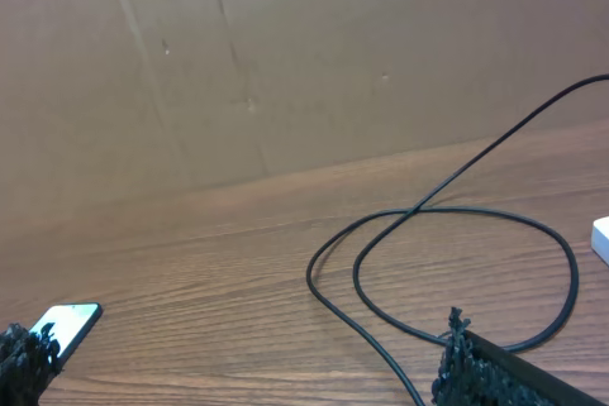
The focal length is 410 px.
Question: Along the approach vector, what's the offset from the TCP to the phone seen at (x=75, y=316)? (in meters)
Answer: 0.279 meters

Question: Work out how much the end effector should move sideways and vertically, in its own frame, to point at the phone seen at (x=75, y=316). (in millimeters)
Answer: 189 millimeters to the left, 231 millimeters down

